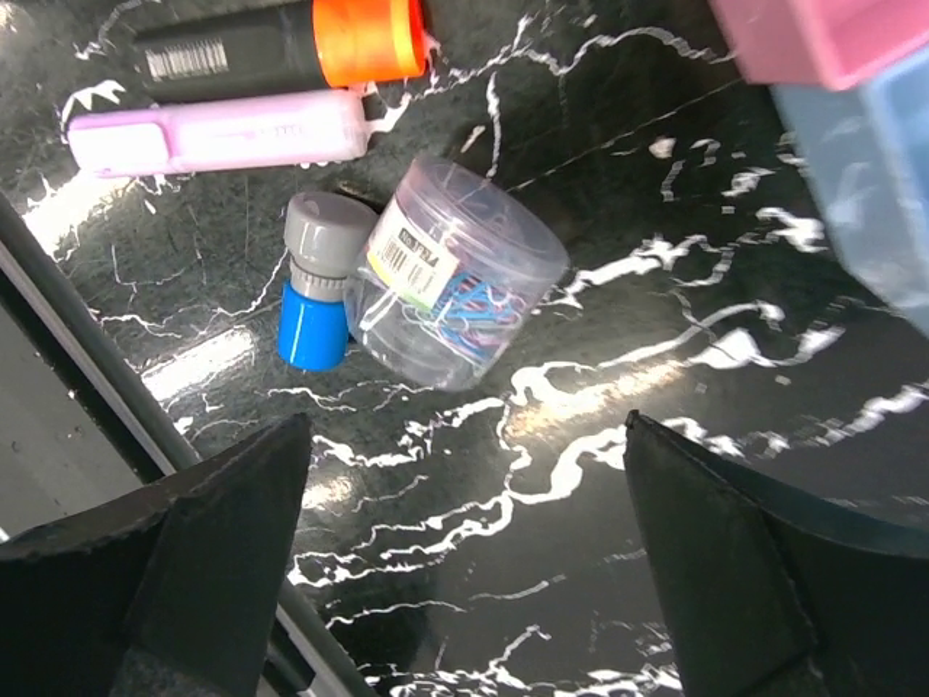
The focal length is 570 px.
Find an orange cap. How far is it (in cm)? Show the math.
Pixel: (369, 39)
Endpoints: (317, 44), (424, 36)
Apparent span = √((424 - 317)² + (44 - 36)²) = 107 px
Actual span ≈ 3.5 cm
Depth = focal length · actual span / apparent span = 570 · 3.5 / 107 = 18.6 cm
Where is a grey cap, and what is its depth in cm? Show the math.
Pixel: (327, 231)
Endpoints: (296, 291), (341, 194)
Apparent span = √((341 - 296)² + (291 - 194)²) = 107 px
Actual span ≈ 3.9 cm
Depth = focal length · actual span / apparent span = 570 · 3.9 / 107 = 20.8 cm
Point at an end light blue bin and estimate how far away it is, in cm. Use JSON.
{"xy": [862, 138], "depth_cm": 12.5}
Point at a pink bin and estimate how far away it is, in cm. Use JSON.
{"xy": [831, 44], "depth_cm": 11.3}
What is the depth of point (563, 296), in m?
0.22
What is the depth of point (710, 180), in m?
0.19
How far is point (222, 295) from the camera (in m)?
0.25
